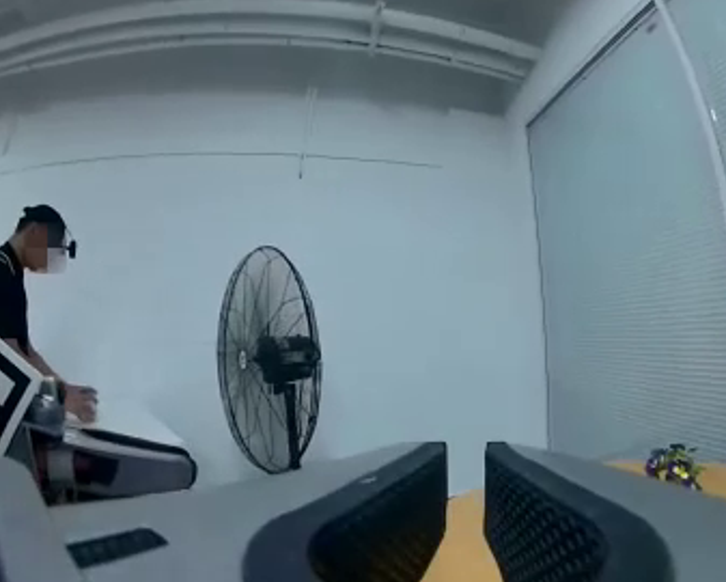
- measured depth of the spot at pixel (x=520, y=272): 6.3 ft
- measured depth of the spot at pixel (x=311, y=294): 6.4 ft
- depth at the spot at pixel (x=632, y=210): 3.3 ft
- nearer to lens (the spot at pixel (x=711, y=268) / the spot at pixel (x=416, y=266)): The spot at pixel (x=711, y=268)
